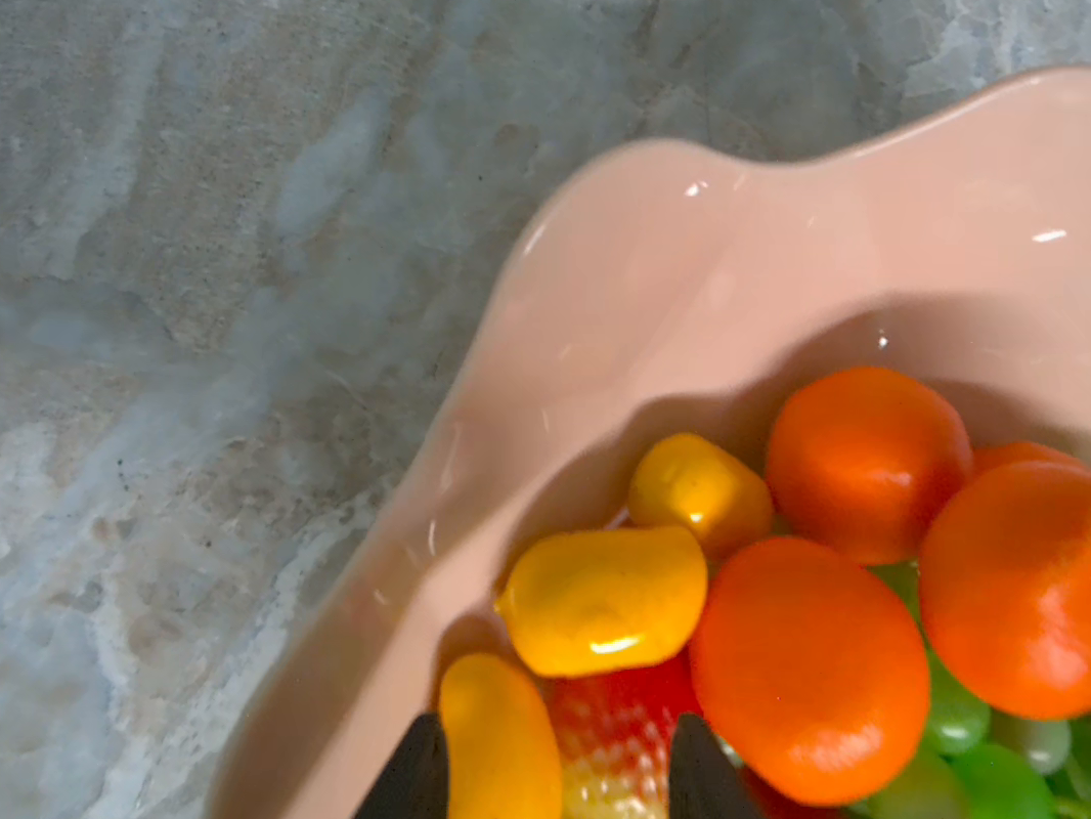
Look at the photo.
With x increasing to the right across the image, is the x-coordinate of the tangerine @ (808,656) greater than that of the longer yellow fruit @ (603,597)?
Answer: Yes
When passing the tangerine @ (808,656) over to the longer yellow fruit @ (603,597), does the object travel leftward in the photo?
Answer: Yes
